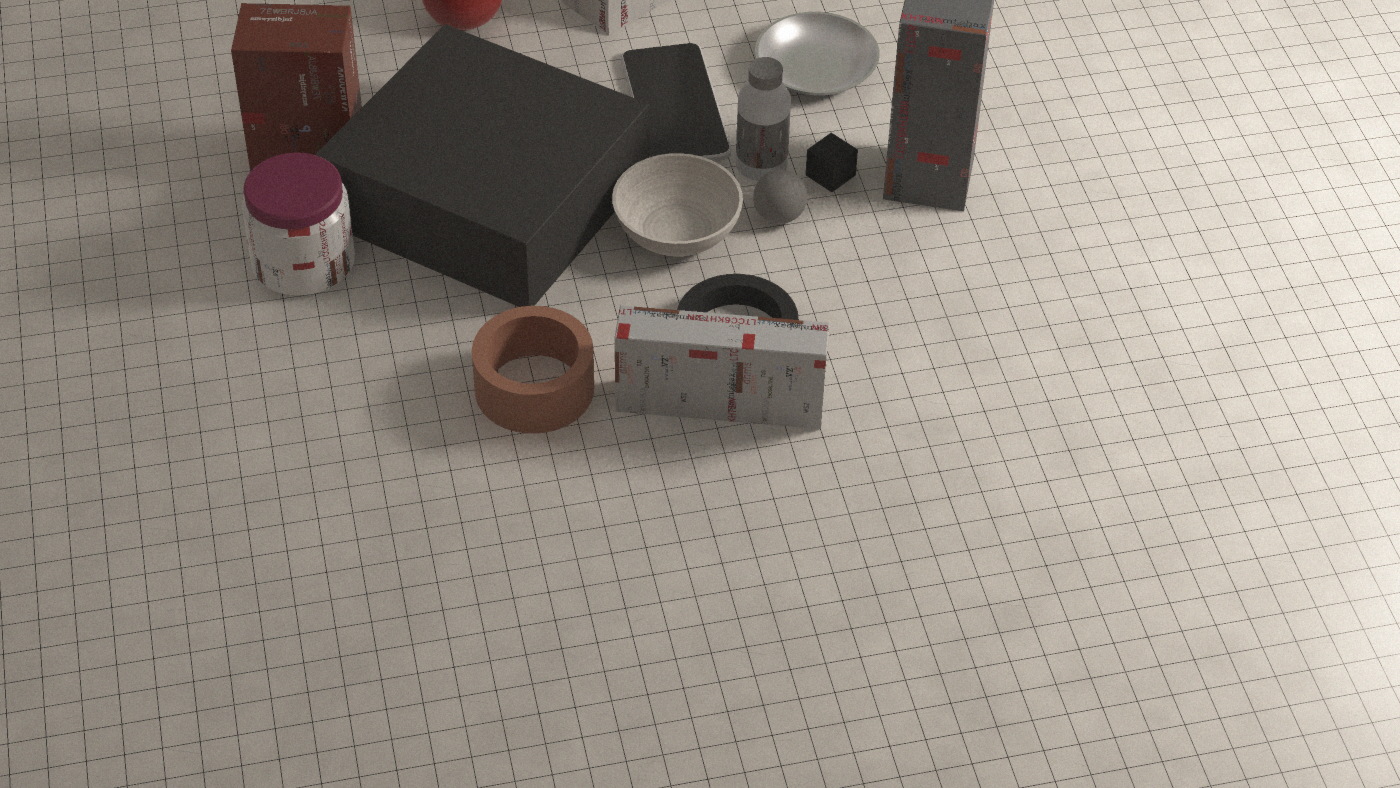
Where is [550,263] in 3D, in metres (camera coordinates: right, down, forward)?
(-0.128, -0.112, 2.184)

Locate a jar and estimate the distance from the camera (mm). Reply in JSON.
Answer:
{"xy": [298, 224], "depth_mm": 2128}

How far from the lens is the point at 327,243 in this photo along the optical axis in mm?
2154

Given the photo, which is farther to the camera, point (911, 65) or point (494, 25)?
point (494, 25)

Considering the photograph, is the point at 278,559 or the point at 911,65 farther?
the point at 911,65

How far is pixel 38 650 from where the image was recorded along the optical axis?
6.357ft

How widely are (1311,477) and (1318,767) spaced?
28.4 centimetres

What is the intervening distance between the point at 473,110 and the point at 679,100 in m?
0.220

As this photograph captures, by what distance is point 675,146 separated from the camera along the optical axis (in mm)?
2315

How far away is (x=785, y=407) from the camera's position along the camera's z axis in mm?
2083

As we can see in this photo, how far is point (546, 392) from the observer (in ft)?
6.750

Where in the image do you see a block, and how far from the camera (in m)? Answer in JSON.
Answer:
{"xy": [831, 162], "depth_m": 2.268}

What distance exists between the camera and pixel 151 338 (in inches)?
84.91

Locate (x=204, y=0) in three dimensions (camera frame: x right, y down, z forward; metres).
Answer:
(-0.479, -0.380, 2.457)

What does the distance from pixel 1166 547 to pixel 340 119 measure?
80.2 centimetres

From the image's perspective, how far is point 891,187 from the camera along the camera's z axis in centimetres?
227.0

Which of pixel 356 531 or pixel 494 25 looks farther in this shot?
pixel 494 25

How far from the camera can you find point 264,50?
216.9 centimetres

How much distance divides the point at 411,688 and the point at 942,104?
69.0 centimetres
